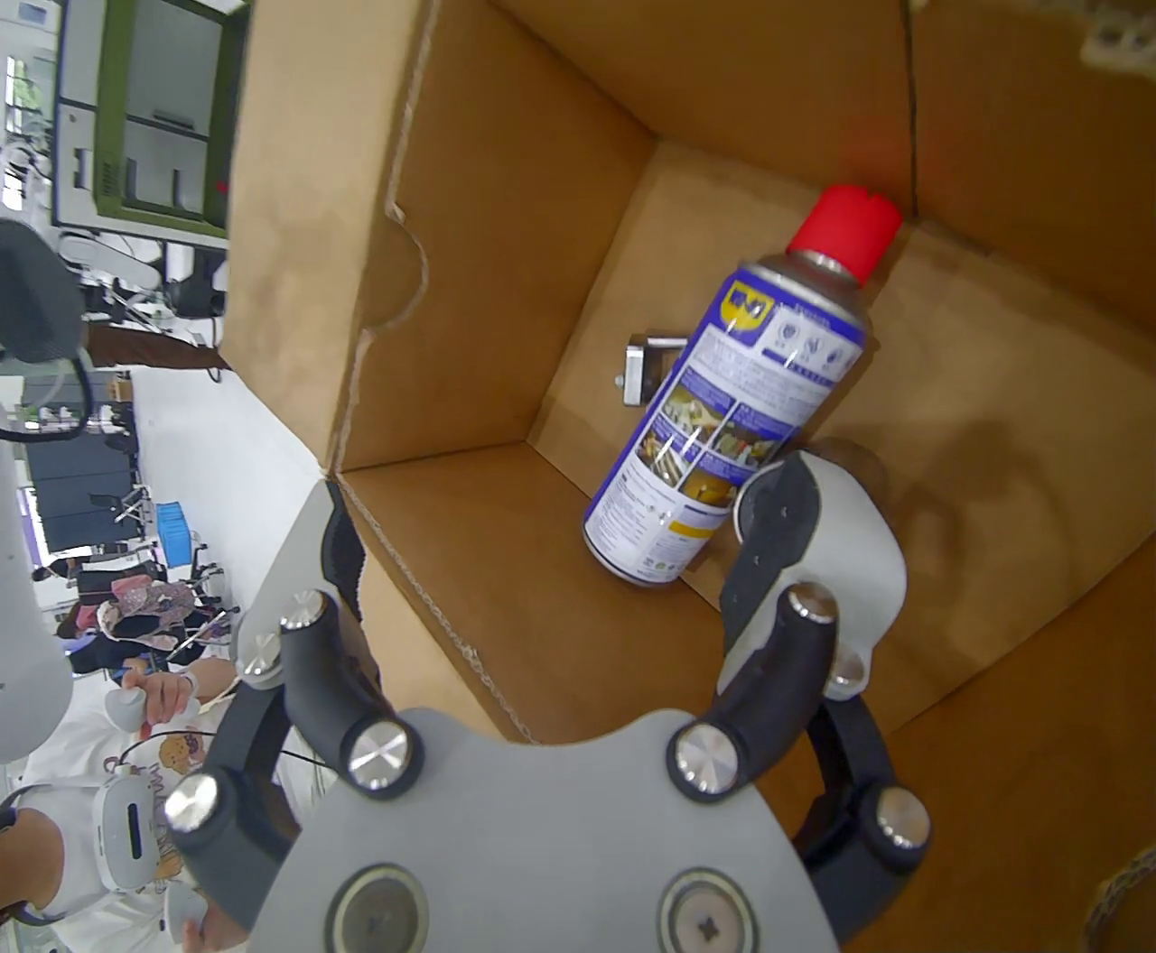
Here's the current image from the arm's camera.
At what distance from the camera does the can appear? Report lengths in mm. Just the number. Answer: 181
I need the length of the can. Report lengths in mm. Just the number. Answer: 203
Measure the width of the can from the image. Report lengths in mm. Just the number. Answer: 62
